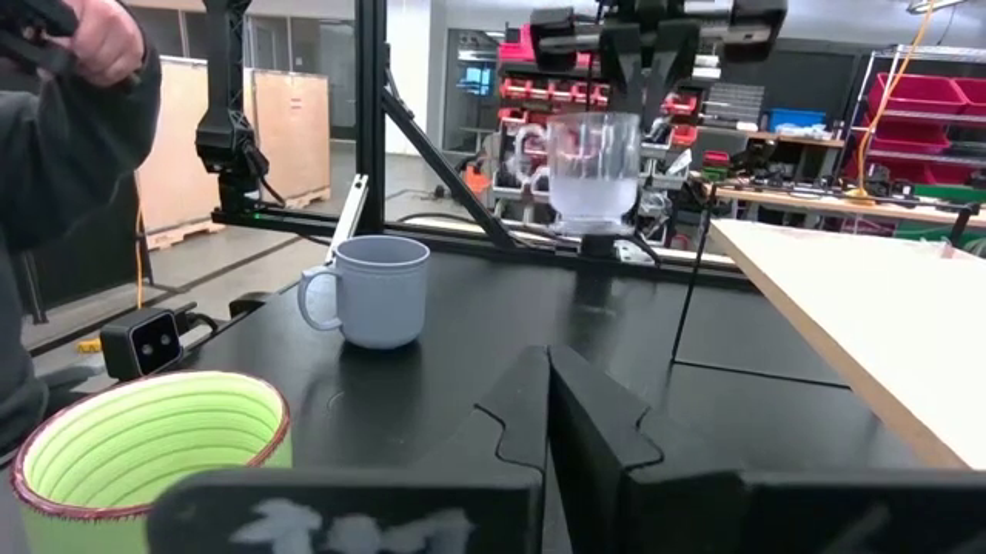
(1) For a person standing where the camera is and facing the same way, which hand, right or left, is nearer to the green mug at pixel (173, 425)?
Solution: left
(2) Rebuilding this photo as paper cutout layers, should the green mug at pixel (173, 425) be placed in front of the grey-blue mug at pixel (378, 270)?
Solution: yes
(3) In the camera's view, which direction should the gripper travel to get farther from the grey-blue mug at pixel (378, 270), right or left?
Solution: right
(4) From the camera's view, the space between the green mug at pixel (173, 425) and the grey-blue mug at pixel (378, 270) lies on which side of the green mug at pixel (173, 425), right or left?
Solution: right
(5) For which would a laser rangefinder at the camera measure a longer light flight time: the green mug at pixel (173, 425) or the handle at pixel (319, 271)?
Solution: the handle
